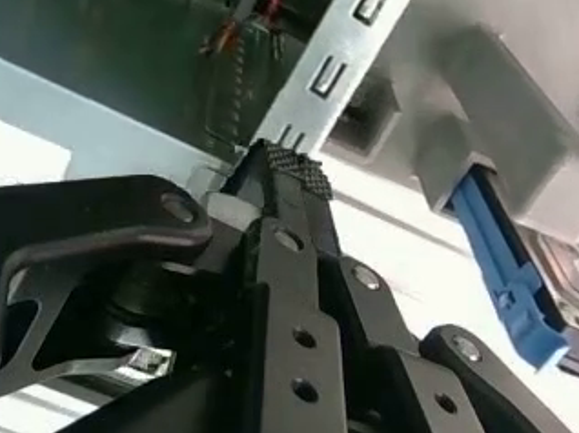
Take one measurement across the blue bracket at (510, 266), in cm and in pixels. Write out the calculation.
Real span ≈ 1.9 cm
Edge pixels: (482, 279), (527, 260)
Span in pixels = sqrt((527 - 482)^2 + (279 - 260)^2) = 49 px
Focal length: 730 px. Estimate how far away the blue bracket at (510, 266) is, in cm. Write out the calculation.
Distance = focal length * real span / span in pixels = 730 * 1.9 / 49 = 28.3 cm
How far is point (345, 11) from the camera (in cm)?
17.8
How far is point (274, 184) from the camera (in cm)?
14.8
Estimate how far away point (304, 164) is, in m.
0.16
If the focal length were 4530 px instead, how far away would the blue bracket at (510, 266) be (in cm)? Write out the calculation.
Distance = focal length * real span / span in pixels = 4530 * 1.9 / 49 = 175.7 cm
